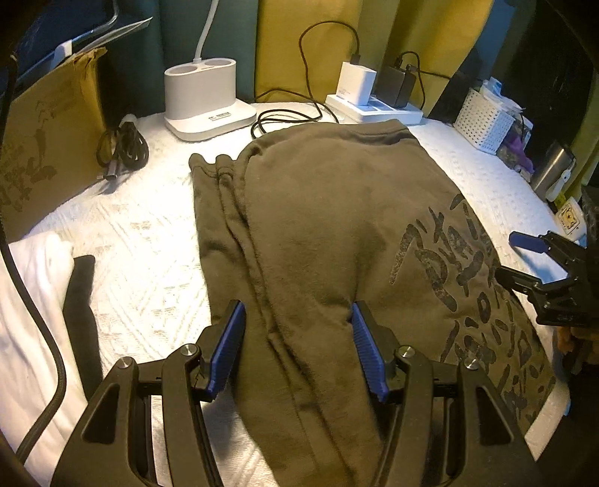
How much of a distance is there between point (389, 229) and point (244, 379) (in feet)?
0.407

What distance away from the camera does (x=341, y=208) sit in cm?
13.7

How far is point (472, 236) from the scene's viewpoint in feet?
0.523

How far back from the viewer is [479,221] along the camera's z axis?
0.171 metres

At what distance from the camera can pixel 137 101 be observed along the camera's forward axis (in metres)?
0.197

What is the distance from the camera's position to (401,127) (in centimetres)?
22.9

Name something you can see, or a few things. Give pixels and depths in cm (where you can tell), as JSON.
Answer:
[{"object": "white textured cover", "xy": [142, 270], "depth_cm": 12.0}, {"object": "cardboard box", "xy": [49, 149]}, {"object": "olive-brown garment", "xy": [318, 224], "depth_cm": 12.8}, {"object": "white cloth", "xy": [51, 290]}]

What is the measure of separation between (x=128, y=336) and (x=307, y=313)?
10.4cm

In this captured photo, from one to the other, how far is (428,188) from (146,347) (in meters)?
0.247

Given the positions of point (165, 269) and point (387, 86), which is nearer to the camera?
point (165, 269)

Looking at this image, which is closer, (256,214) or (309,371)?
(309,371)

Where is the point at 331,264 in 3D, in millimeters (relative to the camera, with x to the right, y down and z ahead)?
(17, 9, 119)

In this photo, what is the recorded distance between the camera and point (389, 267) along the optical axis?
128 millimetres

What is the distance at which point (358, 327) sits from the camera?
0.323 ft

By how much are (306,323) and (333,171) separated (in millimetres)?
106

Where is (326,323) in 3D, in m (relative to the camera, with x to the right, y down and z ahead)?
(0.014, 0.037, 0.106)

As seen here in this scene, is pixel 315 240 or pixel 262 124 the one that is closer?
pixel 315 240

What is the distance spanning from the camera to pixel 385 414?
0.275ft
